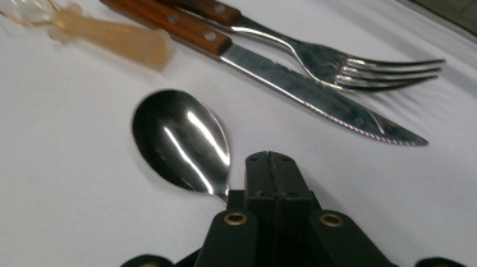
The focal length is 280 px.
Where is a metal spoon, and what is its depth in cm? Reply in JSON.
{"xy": [182, 141], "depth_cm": 11.9}
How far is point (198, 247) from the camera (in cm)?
10.8
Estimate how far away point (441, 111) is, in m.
0.12
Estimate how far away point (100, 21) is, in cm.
15.9
